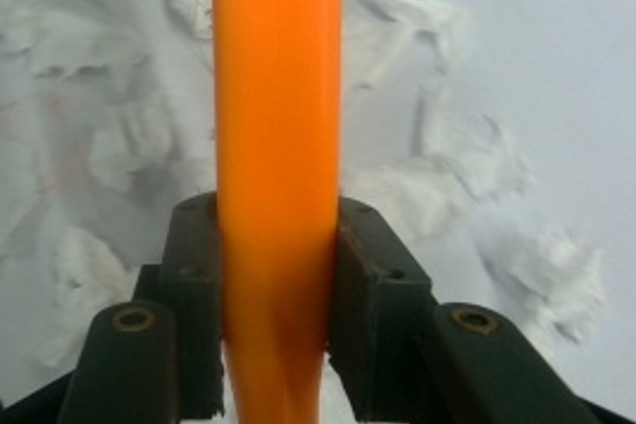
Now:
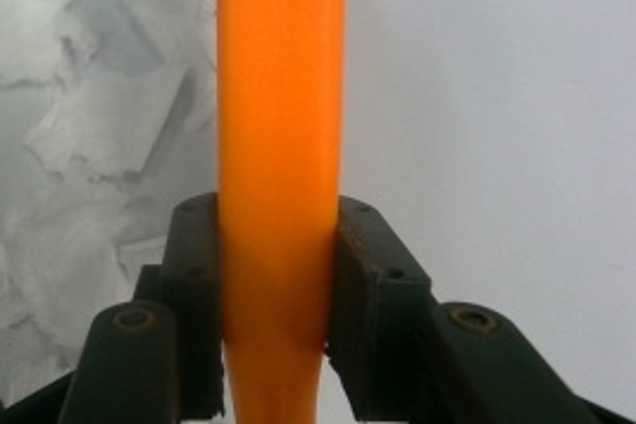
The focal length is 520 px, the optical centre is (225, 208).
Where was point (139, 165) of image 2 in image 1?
hidden
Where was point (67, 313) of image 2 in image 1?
hidden
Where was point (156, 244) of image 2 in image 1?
hidden
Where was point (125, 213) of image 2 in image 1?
hidden
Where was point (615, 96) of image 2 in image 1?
out of view
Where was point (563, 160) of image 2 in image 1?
out of view
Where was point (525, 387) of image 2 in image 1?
on the gripper
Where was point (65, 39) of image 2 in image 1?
hidden
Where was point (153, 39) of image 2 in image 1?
hidden
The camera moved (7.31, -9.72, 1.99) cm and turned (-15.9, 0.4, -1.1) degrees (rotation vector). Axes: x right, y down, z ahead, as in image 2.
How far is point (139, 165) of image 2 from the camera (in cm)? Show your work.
Match in image 1: hidden, so can't triangulate
Estimated depth ≈ 19.5 cm
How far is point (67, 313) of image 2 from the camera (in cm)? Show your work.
Match in image 1: hidden, so can't triangulate
Estimated depth ≈ 18.5 cm
